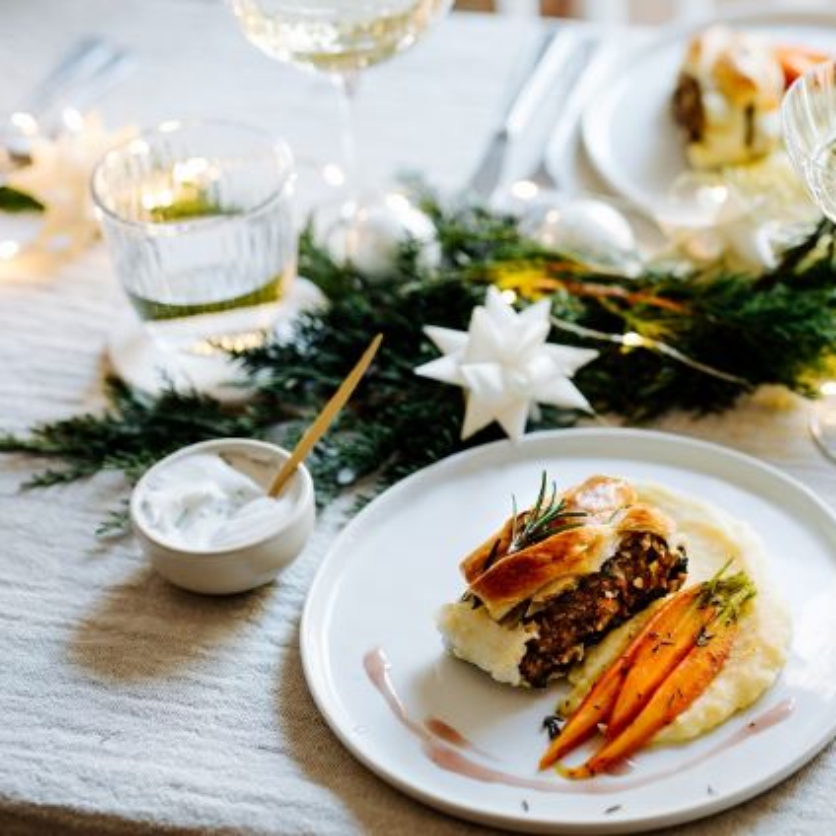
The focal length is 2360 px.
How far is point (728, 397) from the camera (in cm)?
99.5
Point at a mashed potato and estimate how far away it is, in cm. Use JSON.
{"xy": [754, 626], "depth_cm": 86.4}
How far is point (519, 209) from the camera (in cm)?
110.9
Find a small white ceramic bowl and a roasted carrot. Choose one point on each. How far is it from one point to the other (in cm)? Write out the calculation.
Small white ceramic bowl: at (237, 557), depth ≈ 88.2 cm
Roasted carrot: at (614, 679), depth ≈ 84.5 cm
Gap in the image plane ≈ 14.8 cm
Depth gap = 88.2 - 84.5 = 3.7 cm
Straight-line distance = √(gap in the image plane² + depth gap²) = √(14.8² + 3.7²) = 15.3 cm
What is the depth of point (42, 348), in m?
1.04
